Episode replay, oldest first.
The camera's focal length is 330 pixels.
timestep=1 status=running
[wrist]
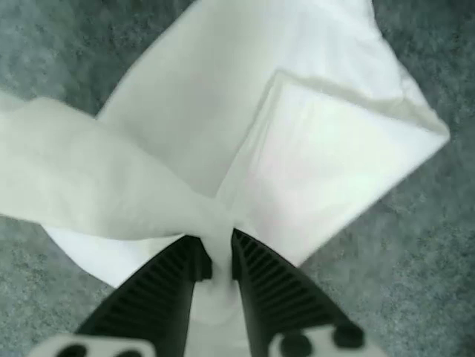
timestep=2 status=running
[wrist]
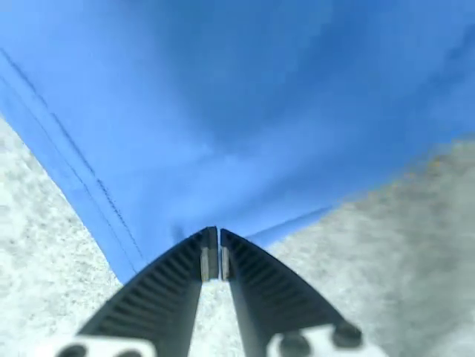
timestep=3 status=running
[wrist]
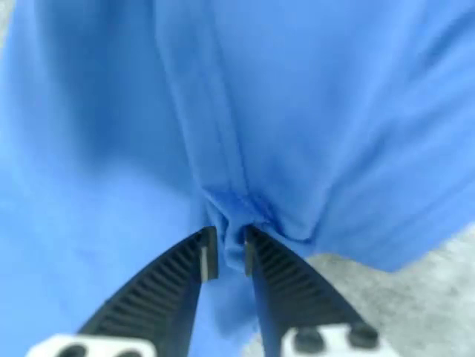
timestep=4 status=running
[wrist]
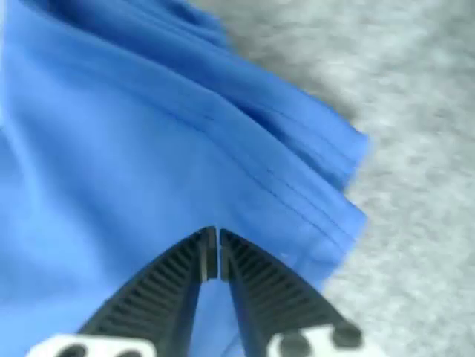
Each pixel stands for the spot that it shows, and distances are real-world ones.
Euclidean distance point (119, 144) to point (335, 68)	4 inches
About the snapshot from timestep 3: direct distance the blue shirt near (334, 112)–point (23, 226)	5 inches
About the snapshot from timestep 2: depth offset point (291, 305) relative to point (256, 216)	-3 inches
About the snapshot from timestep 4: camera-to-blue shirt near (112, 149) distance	6 inches
